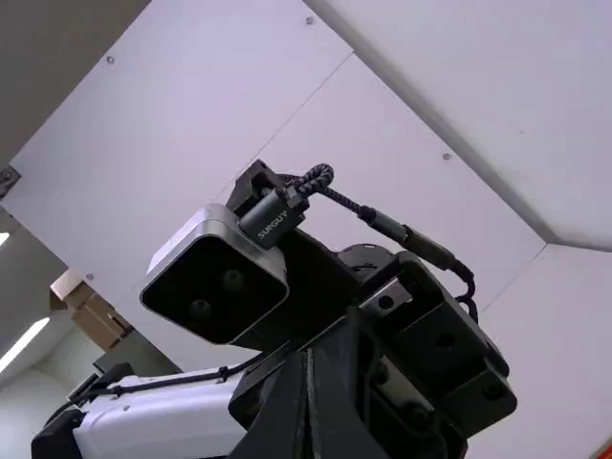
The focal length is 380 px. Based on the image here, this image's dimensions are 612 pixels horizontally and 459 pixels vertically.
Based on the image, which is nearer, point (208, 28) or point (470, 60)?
point (470, 60)

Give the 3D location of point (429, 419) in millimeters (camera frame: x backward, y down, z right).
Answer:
(-133, 66, 44)

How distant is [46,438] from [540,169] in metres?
0.78

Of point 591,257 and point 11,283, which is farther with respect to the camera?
point 11,283

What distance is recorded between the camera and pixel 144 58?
79.4 cm

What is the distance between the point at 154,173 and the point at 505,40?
0.69m

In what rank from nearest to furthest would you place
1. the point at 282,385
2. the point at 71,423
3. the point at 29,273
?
the point at 282,385 → the point at 71,423 → the point at 29,273

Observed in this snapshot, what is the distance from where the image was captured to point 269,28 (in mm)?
793

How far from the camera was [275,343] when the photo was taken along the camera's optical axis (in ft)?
0.55

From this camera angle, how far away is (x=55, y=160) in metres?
0.81

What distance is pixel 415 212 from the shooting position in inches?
32.27

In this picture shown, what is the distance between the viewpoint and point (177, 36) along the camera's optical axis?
31.13 inches

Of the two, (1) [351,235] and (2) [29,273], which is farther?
(2) [29,273]

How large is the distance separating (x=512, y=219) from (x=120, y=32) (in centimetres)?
96.4

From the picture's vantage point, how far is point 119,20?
807mm

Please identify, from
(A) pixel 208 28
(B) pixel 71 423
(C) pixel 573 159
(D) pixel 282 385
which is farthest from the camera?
(A) pixel 208 28

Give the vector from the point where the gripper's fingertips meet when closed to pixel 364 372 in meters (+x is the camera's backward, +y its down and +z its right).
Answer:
(-0.029, 0.011, 0.018)

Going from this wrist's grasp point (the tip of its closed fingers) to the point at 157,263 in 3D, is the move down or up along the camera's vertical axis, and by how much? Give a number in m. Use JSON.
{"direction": "up", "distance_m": 0.024}

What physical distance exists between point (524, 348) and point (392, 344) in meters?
0.64

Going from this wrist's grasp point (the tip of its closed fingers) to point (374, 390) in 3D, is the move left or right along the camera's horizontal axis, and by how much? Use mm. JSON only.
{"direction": "right", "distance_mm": 22}

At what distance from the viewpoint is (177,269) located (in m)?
0.13

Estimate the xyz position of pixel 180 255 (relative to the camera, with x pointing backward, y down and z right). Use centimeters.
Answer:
(-12.8, 0.7, -4.3)

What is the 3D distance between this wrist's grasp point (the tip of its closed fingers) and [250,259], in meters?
0.05

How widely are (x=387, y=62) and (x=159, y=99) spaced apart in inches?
19.59

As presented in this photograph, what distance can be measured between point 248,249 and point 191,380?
0.21 metres

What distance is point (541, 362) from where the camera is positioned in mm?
601

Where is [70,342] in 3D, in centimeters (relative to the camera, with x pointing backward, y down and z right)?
(-404.4, 118.6, -258.0)
